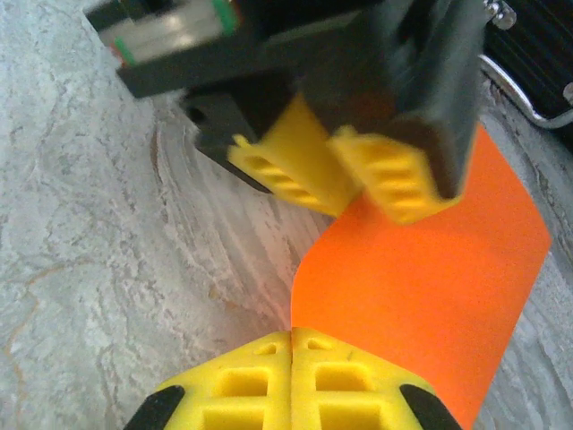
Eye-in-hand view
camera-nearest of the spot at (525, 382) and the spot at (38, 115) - The spot at (38, 115)
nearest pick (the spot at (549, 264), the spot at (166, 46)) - The spot at (166, 46)
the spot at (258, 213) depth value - 0.139 meters
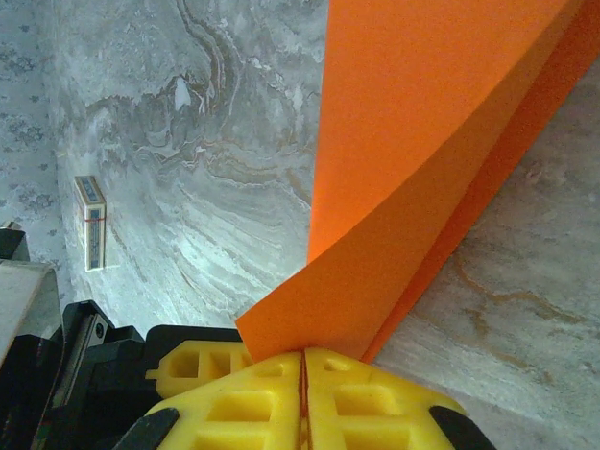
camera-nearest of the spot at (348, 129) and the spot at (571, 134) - The spot at (571, 134)
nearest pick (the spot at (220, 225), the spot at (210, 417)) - The spot at (210, 417)
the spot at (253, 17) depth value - 0.153 meters
